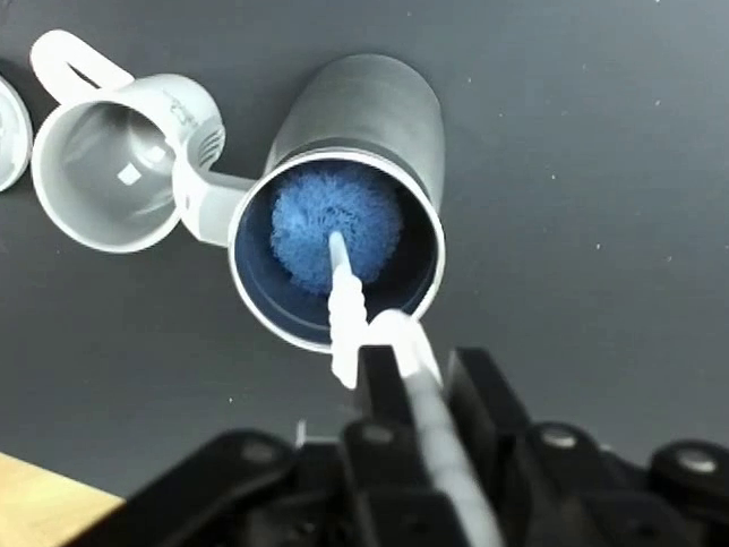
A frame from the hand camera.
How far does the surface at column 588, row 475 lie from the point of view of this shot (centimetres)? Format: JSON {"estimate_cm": 12.0}
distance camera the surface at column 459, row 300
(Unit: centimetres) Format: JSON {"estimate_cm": 57.9}
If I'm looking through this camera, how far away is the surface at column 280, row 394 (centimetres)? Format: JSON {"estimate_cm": 61.3}
